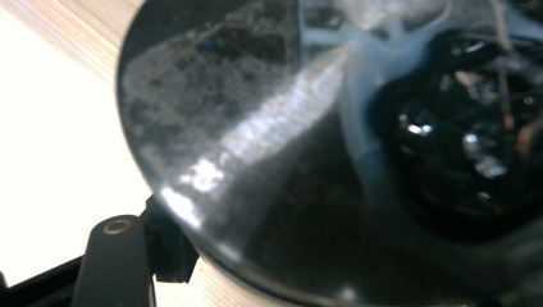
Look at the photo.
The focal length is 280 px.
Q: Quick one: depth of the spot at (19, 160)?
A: 263 millimeters
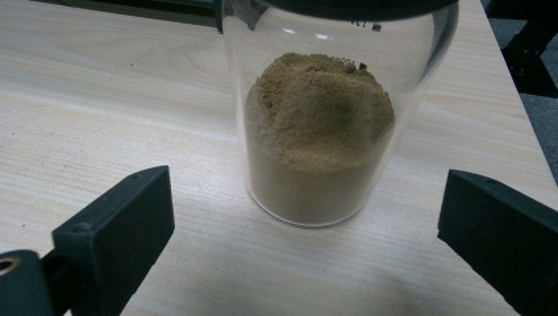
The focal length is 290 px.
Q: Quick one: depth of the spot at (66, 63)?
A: 258 millimeters
